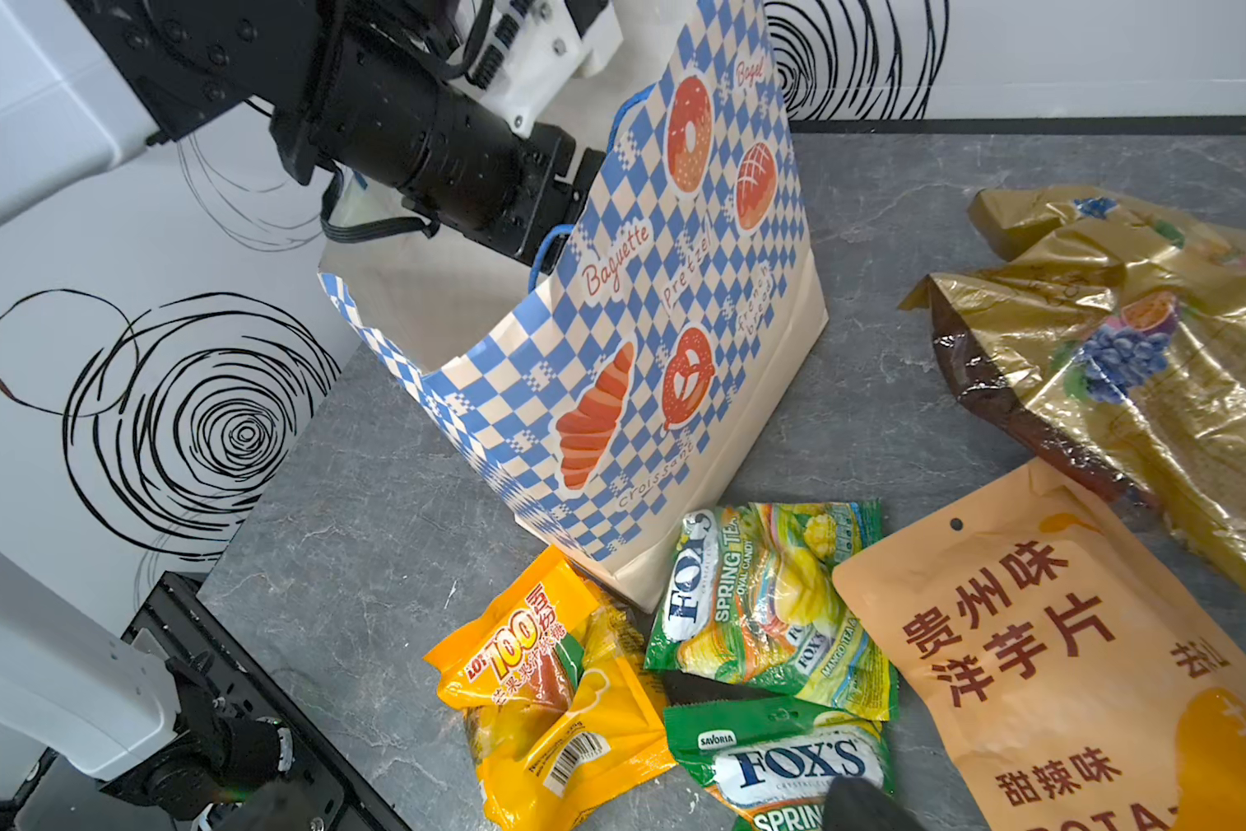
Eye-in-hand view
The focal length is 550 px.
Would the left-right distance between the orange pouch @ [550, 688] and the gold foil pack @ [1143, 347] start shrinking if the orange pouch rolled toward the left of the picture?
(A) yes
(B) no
(B)
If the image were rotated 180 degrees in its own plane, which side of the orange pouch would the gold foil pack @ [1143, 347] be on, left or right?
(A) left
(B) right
(A)
